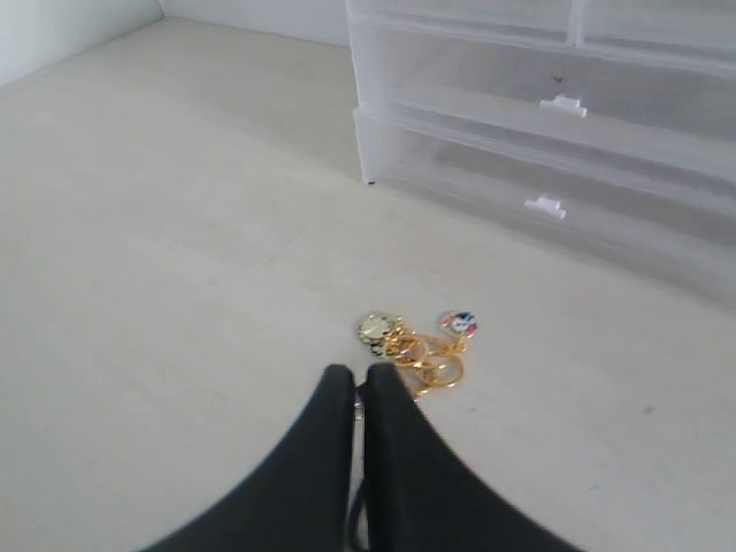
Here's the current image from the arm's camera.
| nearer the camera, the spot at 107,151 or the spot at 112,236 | the spot at 112,236 |
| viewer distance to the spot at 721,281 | 0.377 metres |
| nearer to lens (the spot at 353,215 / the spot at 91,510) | the spot at 91,510 |
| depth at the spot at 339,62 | 0.761 metres |
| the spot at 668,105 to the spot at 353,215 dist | 0.249 metres |
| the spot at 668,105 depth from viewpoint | 0.338 metres |
